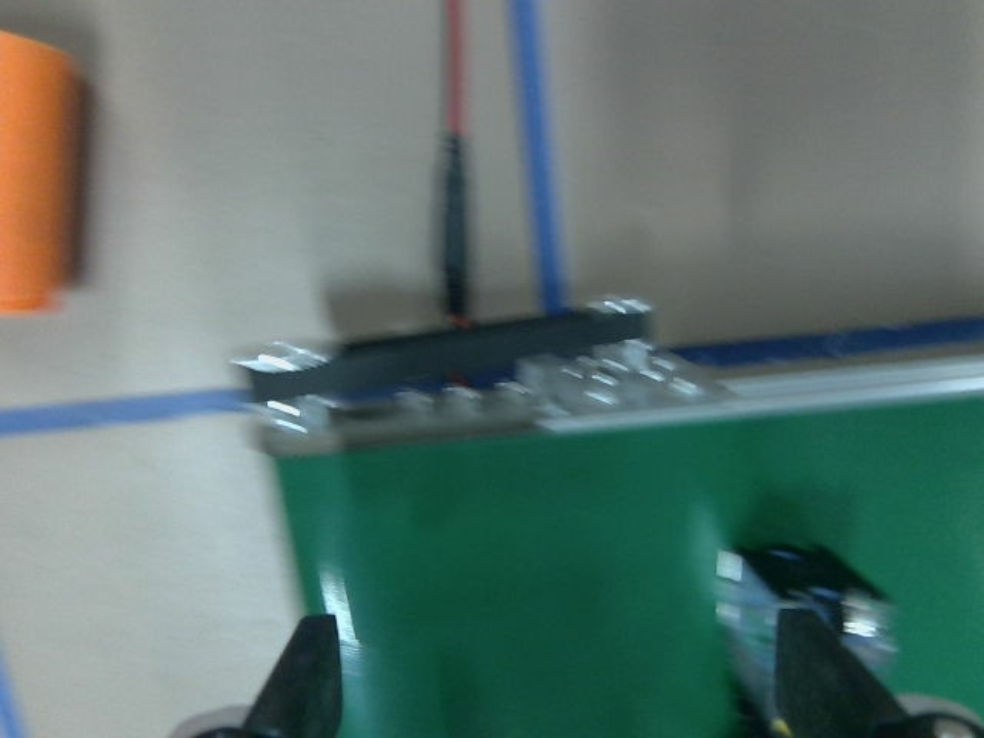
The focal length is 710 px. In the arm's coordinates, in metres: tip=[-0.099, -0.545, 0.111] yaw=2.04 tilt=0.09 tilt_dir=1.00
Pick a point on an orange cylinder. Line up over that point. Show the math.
Orange cylinder: pixel (39, 76)
Where the gripper would land: (531, 532)
Gap right in the picture ≈ -0.155 m
Gap up in the picture ≈ 0.140 m
Picture right, in the arm's axes = (cos(yaw), sin(yaw)) = (cos(2.04), sin(2.04)) = (-0.452, 0.892)
Picture up, in the arm's axes = (-sin(yaw), cos(yaw)) = (-0.892, -0.452)
Move = gap right × picture right + gap up × picture up = -0.155 × (-0.452, 0.892) + 0.140 × (-0.892, -0.452) = (-0.055, -0.202) m
New position = tip + move = (-0.099, -0.545) + (-0.055, -0.202) = (-0.154, -0.747) m
Length of the move = √((-0.055)² + (-0.202)²) = 0.209 m
Lined up before the move (within 0.02 m)? 0.209 ≥ 0.02, so no
